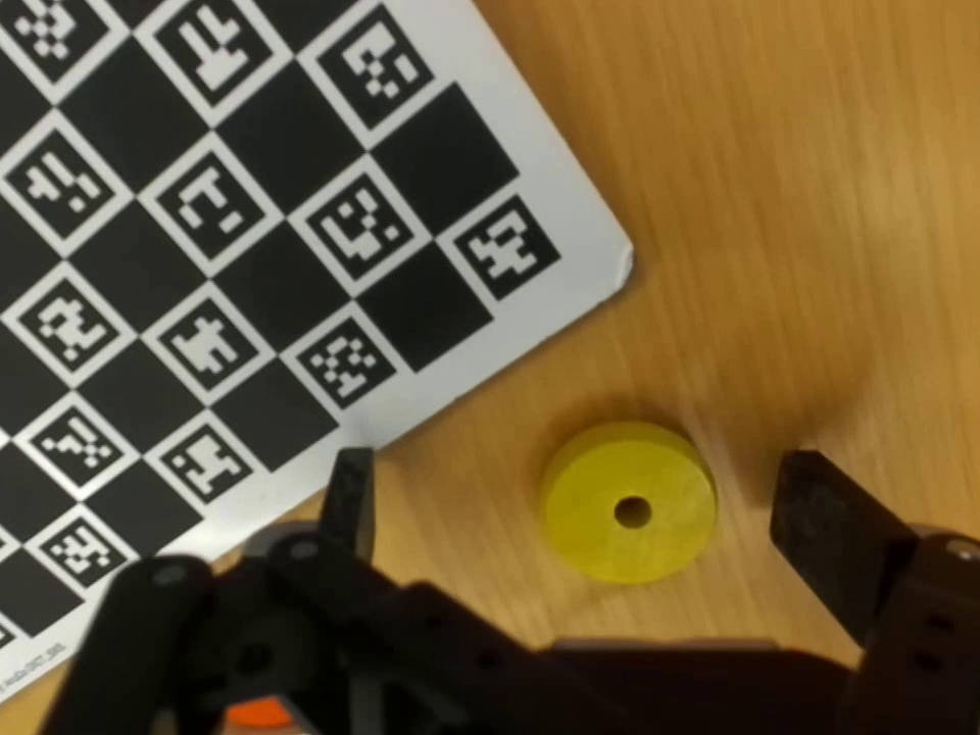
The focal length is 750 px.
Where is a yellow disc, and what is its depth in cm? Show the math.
Position in the image: (626, 541)
Opposite edges: (540, 502), (717, 502)
Apparent size = 717 - 540 = 177 px
Actual size: about 3.6 cm
Distance = focal length * actual size / apparent size = 750 * 3.6 / 177 = 15.3 cm
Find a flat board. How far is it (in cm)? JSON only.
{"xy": [137, 277], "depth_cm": 14.6}
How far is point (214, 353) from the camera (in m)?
0.151
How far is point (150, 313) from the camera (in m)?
0.148
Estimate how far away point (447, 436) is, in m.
0.165
